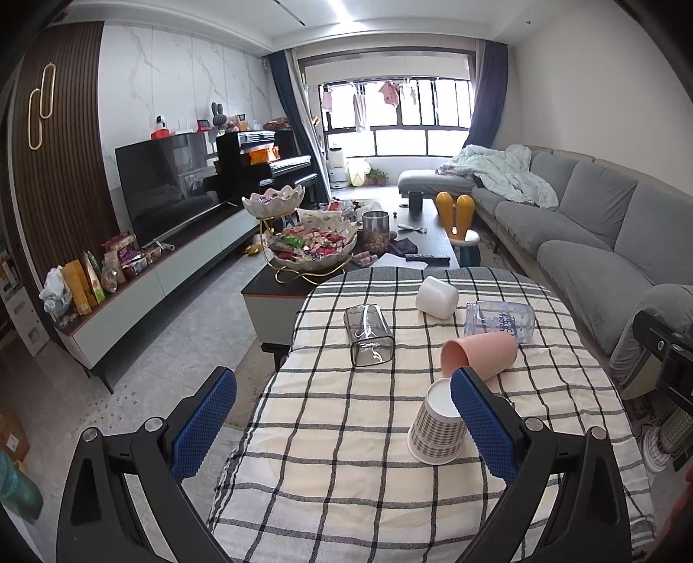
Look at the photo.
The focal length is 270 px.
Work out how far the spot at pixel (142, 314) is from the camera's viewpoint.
about 1175 mm

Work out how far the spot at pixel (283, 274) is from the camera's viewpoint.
about 884 mm

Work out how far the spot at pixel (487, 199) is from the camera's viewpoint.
about 1805 mm

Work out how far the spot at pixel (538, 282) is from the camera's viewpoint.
about 1084 mm

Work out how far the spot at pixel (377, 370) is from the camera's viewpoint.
about 395 mm

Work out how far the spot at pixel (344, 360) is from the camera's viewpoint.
about 420 mm

